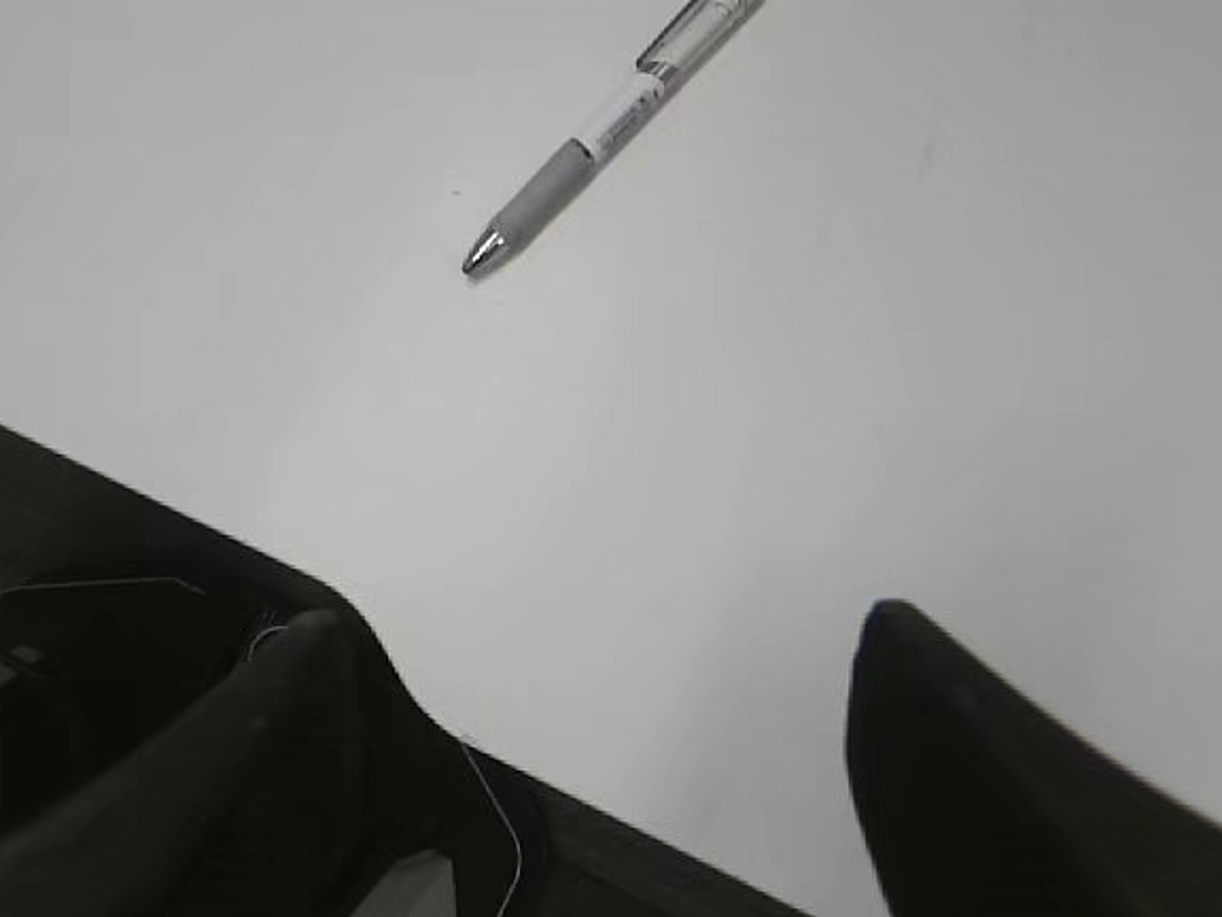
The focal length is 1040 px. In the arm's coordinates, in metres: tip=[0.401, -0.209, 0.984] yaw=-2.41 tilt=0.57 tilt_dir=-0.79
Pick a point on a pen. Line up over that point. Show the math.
Pen: pixel (590, 147)
Spot straight below the gripper: (619, 647)
Offset right in the image ≈ -0.007 m
Offset up in the image ≈ 0.155 m
Image right, in the arm's axes = (cos(yaw), sin(yaw)) = (cos(-2.41), sin(-2.41)) = (-0.744, -0.668)
Image up, in the arm's axes = (-sin(yaw), cos(yaw)) = (0.668, -0.744)
Move = offset right × image right + offset up × image up = -0.007 × (-0.744, -0.668) + 0.155 × (0.668, -0.744) = (0.109, -0.111) m
New position = tip + move = (0.401, -0.209) + (0.109, -0.111) = (0.510, -0.320) m
Distance to move = √(0.109² + (-0.111)²) = 0.156 m
Lined up already (within 0.02 m)? 0.156 ≥ 0.02, so no
